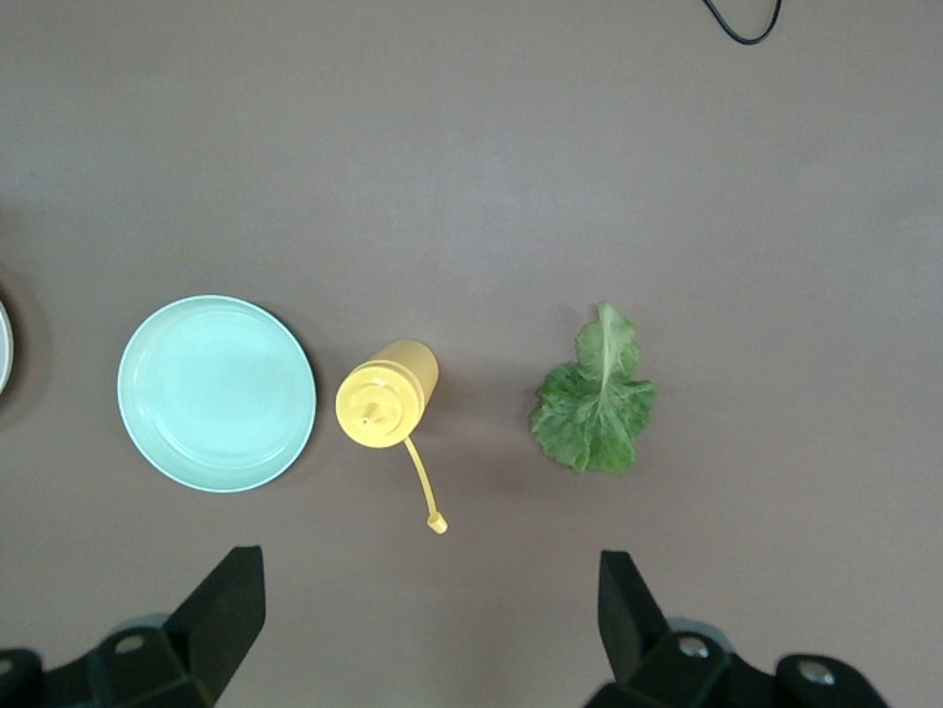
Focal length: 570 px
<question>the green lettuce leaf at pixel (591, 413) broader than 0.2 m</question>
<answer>No.</answer>
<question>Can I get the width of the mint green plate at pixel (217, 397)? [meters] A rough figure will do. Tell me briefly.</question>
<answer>My estimate is 0.19 m.</answer>
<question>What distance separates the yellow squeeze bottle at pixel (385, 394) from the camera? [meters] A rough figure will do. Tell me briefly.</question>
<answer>It's 0.40 m away.</answer>
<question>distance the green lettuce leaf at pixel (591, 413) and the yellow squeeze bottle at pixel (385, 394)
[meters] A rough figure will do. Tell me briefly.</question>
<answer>Close to 0.24 m.</answer>
